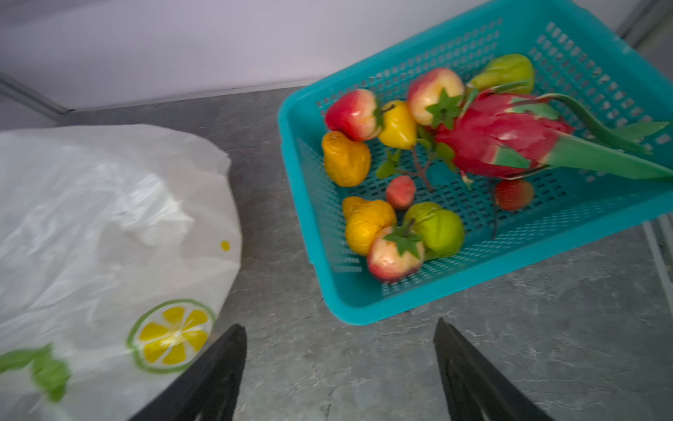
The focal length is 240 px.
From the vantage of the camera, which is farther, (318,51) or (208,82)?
(208,82)

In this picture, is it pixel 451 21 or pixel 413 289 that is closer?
pixel 413 289

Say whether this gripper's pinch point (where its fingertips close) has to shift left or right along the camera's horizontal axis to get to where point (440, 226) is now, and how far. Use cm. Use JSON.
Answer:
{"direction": "right", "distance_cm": 10.9}

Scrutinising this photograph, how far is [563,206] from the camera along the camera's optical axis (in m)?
0.281

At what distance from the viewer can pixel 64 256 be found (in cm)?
18.8

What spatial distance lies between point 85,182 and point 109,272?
7.9 cm

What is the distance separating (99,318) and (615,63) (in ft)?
1.653

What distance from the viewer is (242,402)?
299mm

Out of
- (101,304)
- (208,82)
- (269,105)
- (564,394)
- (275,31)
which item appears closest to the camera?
(101,304)

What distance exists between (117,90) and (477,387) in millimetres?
777

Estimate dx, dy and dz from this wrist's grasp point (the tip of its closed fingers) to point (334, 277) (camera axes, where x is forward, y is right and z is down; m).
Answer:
(0.132, -0.004, 0.017)

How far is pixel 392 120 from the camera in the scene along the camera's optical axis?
0.311 m

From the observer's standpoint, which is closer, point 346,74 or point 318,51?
point 346,74

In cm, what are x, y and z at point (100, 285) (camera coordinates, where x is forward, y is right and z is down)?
(18.9, -19.2, 6.3)

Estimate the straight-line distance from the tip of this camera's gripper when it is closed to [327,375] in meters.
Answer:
0.244

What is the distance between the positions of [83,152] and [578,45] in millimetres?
500

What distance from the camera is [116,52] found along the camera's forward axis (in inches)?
17.86

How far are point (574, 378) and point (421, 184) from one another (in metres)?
0.249

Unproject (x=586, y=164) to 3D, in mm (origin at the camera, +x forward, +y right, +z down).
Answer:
(221, 232, -33)

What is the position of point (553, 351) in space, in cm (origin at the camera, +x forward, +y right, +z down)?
(25.2, 22.8, 15.0)

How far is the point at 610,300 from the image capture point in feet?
0.837

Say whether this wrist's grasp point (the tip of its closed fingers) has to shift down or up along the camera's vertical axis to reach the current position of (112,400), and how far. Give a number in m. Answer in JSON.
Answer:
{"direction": "down", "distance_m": 0.086}

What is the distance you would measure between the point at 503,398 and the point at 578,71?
0.349 metres

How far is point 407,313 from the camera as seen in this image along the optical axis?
0.291 m

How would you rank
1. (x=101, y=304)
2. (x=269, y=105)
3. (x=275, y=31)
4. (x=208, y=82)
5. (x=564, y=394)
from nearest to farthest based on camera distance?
(x=101, y=304)
(x=564, y=394)
(x=275, y=31)
(x=269, y=105)
(x=208, y=82)

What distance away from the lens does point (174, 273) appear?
217 mm

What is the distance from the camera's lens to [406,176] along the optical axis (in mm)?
308
